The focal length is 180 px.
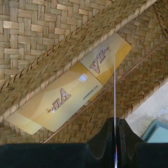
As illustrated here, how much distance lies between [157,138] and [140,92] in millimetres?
149

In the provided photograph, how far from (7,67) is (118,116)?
0.12 m

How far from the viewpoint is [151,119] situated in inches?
11.32

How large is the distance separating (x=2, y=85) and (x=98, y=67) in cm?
9.9

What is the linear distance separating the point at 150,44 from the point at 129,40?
0.110 feet

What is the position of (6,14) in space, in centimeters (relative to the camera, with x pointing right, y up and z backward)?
(-6.5, 5.9, -16.3)

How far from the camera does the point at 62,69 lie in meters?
0.14

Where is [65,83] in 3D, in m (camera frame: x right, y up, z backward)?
(-0.020, 0.000, -0.204)

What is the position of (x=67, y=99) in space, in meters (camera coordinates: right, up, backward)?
(-0.019, -0.018, -0.214)

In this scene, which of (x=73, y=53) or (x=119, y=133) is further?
(x=73, y=53)

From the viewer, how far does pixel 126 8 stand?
0.15 meters

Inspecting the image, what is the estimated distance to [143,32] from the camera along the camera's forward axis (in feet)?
0.68

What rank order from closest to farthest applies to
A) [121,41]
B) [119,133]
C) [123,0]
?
[119,133]
[123,0]
[121,41]

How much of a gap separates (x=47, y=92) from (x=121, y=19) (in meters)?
0.11

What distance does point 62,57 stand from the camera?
0.509 feet

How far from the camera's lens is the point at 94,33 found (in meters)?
0.15

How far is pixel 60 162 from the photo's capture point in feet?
0.11

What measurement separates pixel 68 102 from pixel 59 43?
0.07 meters

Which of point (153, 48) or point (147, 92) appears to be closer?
point (147, 92)

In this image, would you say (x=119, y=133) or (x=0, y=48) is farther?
(x=0, y=48)

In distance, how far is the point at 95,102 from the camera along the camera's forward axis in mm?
225

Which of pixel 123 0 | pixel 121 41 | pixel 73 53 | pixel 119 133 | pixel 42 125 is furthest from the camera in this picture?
pixel 42 125

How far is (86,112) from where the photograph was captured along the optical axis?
0.22 metres
